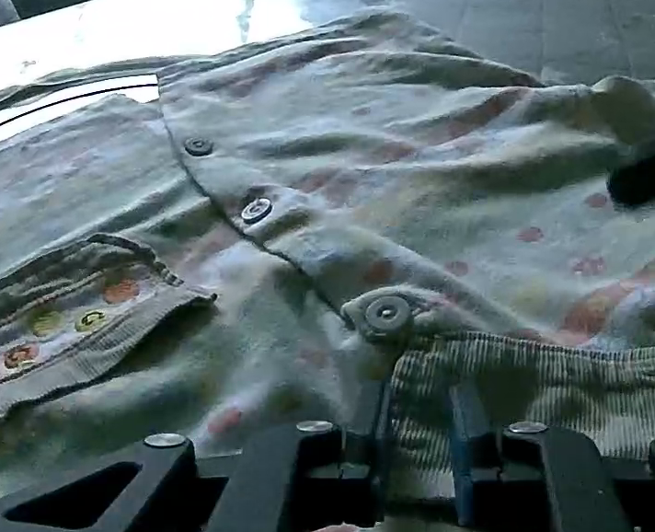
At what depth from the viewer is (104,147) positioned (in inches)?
12.90

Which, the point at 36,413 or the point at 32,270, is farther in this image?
the point at 32,270

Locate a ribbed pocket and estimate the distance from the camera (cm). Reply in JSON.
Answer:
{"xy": [84, 314], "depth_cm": 22.7}

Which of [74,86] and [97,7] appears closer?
[74,86]

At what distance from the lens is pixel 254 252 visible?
241 mm

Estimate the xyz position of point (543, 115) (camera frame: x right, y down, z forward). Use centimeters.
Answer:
(9.7, -6.8, 29.4)

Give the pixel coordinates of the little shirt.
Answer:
(341, 213)

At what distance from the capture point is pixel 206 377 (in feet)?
0.622

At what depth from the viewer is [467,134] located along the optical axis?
0.971 feet

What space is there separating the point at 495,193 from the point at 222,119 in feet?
0.496

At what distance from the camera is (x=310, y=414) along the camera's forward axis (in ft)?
0.587

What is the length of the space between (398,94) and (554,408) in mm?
217

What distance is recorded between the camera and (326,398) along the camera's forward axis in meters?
0.181

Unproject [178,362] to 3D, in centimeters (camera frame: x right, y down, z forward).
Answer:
(-4.4, 2.8, 19.5)

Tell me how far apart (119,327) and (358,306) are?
77 millimetres

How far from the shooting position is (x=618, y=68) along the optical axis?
1.201 feet

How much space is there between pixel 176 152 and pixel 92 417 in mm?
167

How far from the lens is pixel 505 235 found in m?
0.236

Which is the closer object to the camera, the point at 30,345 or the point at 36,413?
the point at 36,413
